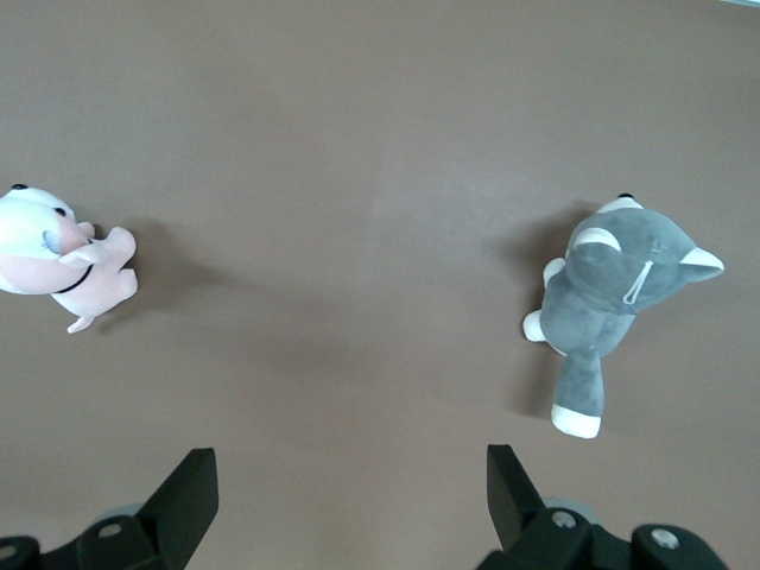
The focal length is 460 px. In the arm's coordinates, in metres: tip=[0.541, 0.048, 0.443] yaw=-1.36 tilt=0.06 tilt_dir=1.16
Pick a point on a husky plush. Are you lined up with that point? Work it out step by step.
Husky plush: pixel (629, 258)
Where the gripper would land: (389, 305)
Gap right in the image ≈ 0.238 m
Gap up in the image ≈ 0.063 m
Image right, in the arm's axes = (cos(yaw), sin(yaw)) = (cos(-1.36), sin(-1.36)) = (0.209, -0.978)
Image up, in the arm's axes = (-sin(yaw), cos(yaw)) = (0.978, 0.209)
Move = gap right * image right + gap up * image up = 0.238 * (0.209, -0.978) + 0.063 * (0.978, 0.209) = (0.111, -0.220) m
Goal = tip + move = (0.541, 0.048) + (0.111, -0.220) = (0.652, -0.172) m
Distance to move = sqrt(0.111^2 + (-0.220)^2) = 0.246 m
Lined up (within 0.02 m)? 0.246 >= 0.02, so no
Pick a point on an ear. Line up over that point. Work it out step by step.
Ear: pixel (701, 266)
Where the gripper would land: (389, 305)
Gap right in the image ≈ 0.305 m
Gap up in the image ≈ 0.053 m
Image right, in the arm's axes = (cos(yaw), sin(yaw)) = (cos(-1.36), sin(-1.36)) = (0.209, -0.978)
Image up, in the arm's axes = (-sin(yaw), cos(yaw)) = (0.978, 0.209)
Move = gap right * image right + gap up * image up = 0.305 * (0.209, -0.978) + 0.053 * (0.978, 0.209) = (0.116, -0.287) m
Goal = tip + move = (0.541, 0.048) + (0.116, -0.287) = (0.657, -0.239) m
Distance to move = sqrt(0.116^2 + (-0.287)^2) = 0.310 m
Lined up before the move (within 0.02 m)? 0.310 >= 0.02, so no
